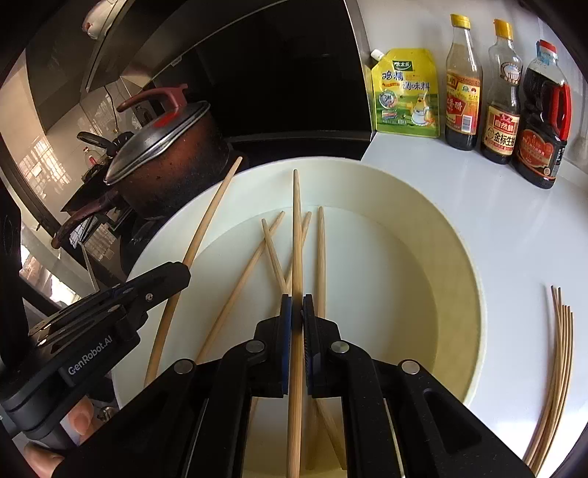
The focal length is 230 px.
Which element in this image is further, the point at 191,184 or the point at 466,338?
the point at 191,184

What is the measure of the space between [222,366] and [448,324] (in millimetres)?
140

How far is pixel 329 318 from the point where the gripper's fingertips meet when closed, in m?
0.051

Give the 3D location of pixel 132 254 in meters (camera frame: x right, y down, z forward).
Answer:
(-0.243, 0.005, 0.273)

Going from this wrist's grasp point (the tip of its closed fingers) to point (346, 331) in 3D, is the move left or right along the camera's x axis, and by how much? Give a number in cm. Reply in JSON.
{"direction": "right", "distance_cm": 3.7}

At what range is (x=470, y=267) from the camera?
0.103 meters

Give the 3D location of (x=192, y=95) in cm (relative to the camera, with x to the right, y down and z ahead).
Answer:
(-28.0, -42.2, 46.1)

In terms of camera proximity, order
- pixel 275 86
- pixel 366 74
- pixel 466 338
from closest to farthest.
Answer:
pixel 466 338 < pixel 366 74 < pixel 275 86

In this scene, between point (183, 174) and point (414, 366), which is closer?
point (414, 366)

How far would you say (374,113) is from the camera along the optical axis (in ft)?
1.139

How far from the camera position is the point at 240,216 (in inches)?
10.33

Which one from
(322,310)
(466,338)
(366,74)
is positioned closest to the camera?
(466,338)

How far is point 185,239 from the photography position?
238mm

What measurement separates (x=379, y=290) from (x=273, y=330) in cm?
11.2

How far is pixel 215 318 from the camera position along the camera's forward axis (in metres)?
0.197

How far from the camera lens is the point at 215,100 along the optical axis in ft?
1.479

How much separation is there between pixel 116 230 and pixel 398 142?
712mm

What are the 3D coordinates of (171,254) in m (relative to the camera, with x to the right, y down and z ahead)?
(-0.140, 0.004, 0.229)

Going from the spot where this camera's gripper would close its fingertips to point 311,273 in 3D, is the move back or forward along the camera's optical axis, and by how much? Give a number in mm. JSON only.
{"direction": "forward", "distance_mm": 70}

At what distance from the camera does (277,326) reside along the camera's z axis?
3.68 inches

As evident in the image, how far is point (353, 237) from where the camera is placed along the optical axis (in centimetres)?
21.0

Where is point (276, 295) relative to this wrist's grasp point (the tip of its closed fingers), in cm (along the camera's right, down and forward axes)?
(-1.7, 0.2, 6.6)

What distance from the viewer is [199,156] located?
0.823 feet

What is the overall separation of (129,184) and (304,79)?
0.339 meters

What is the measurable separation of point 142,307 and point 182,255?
0.148 m

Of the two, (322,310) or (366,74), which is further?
(366,74)

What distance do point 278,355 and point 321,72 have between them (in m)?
0.417
